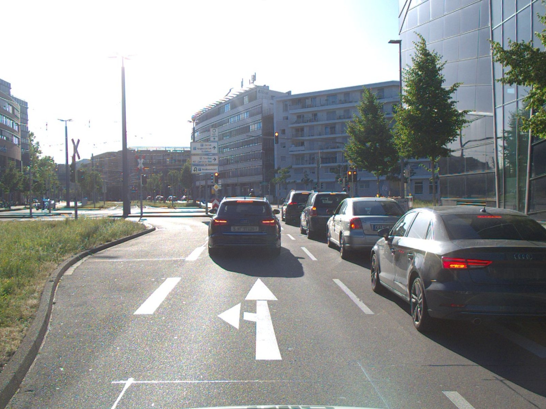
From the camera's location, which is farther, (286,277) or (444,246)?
(286,277)

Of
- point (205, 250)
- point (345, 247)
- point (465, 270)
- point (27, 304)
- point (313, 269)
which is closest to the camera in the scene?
point (465, 270)

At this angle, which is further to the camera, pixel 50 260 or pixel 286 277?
pixel 50 260

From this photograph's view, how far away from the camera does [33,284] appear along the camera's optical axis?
8.57 meters

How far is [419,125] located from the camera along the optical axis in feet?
71.3

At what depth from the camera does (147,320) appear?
263 inches

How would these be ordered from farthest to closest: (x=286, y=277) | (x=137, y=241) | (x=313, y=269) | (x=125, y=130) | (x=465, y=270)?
(x=125, y=130), (x=137, y=241), (x=313, y=269), (x=286, y=277), (x=465, y=270)

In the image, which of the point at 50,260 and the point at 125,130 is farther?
the point at 125,130

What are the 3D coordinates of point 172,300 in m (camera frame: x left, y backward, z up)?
(1.45, -7.89, -1.32)

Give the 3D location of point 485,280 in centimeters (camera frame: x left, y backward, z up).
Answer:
(-218, -572, -74)

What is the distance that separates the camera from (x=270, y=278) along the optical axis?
9.86 m

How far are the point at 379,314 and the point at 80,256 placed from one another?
28.3 feet

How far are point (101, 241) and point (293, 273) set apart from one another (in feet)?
28.0

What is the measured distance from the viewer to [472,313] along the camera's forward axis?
5.68m

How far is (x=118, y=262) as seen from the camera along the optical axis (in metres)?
12.3

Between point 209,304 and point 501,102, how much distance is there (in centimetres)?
2277

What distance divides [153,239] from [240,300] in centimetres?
1186

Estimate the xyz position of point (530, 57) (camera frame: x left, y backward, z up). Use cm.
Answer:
(-564, -1217, 307)

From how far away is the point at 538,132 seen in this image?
12226 mm

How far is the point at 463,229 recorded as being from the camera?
6322 mm

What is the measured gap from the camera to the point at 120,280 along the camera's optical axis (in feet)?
31.9

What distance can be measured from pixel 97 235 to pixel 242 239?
717 centimetres

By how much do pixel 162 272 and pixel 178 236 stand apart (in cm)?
994
